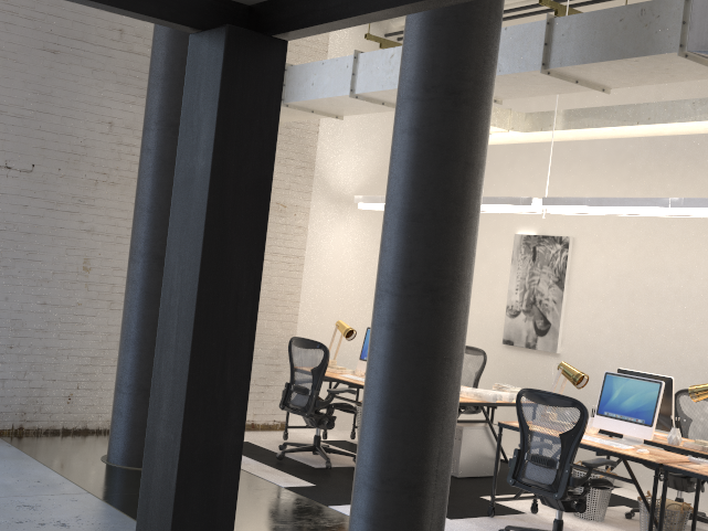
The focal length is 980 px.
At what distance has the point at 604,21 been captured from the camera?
18.0ft

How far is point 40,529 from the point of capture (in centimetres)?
566

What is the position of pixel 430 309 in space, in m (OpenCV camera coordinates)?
(0.40, 0.23, 5.21)

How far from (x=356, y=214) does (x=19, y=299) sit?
12.5 ft

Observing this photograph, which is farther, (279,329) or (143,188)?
(279,329)

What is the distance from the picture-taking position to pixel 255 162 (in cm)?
210

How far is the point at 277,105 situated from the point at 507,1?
25.7 ft

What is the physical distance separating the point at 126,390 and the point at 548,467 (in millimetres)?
3283

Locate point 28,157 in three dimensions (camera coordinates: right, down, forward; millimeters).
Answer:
(-2812, -936, 8291)

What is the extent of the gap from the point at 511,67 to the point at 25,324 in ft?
15.8

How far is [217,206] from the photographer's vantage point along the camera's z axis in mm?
2048

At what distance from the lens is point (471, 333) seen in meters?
11.0

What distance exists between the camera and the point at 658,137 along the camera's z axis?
942 centimetres

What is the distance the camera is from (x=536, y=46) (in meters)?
5.83

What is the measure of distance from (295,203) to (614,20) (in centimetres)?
514

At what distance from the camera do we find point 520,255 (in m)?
10.5

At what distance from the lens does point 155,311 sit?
25.0 ft

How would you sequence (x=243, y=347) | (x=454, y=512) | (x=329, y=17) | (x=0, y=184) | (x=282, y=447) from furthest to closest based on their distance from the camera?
(x=282, y=447) > (x=0, y=184) > (x=454, y=512) > (x=243, y=347) > (x=329, y=17)

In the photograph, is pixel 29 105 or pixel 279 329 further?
pixel 279 329

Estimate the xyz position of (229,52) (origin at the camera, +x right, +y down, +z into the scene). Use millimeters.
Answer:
(-262, -447, 2044)

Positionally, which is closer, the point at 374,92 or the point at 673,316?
the point at 374,92

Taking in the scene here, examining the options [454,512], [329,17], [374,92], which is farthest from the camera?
[454,512]

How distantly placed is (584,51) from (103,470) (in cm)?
459
